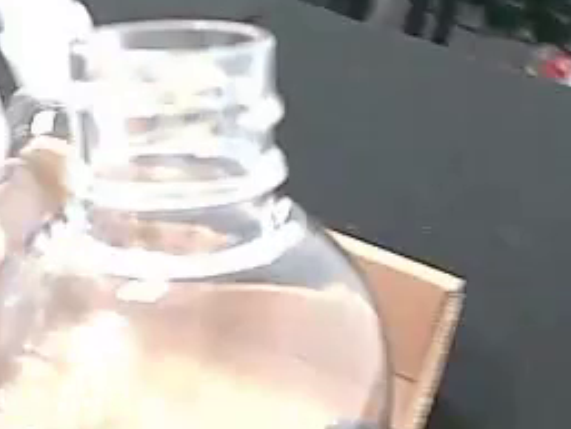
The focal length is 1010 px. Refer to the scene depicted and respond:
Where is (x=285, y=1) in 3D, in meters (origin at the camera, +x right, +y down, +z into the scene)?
(0.000, -0.096, 0.465)

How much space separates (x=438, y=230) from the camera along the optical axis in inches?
15.08

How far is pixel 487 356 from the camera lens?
1.133 ft

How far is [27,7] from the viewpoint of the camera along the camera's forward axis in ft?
0.819

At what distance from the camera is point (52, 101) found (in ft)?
0.897

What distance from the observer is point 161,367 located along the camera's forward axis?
3.81 inches

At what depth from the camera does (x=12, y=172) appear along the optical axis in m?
0.260

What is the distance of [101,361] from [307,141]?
317mm

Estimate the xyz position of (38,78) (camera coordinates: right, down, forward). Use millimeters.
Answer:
(-65, -36, 266)

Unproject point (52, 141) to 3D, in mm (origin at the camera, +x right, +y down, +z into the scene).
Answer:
(-64, -20, 277)

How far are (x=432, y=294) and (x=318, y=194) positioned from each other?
97mm

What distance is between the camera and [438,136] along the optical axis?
419 mm

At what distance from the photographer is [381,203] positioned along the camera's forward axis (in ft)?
1.277

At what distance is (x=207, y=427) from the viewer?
96mm
